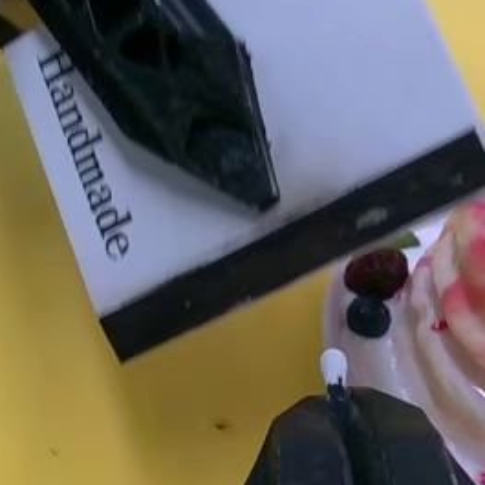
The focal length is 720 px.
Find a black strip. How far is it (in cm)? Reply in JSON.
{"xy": [456, 169], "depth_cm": 13.5}
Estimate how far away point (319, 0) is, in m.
0.14
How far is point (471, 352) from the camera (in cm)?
19.4
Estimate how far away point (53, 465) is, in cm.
20.1
